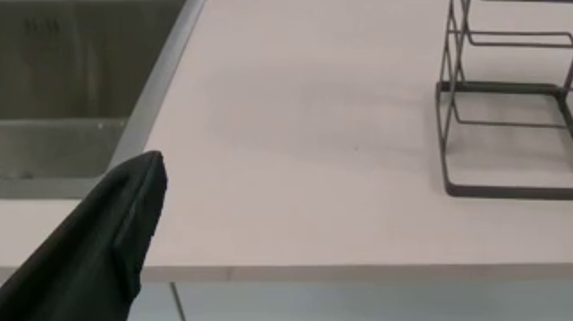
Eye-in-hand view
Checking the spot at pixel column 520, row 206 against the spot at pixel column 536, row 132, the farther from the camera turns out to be the spot at pixel column 536, row 132.
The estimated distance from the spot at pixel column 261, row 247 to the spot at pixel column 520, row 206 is 19 cm.
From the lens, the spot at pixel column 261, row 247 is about 40 cm away.
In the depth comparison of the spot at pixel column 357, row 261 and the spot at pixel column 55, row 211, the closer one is the spot at pixel column 357, row 261.
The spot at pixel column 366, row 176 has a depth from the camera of 46 cm.
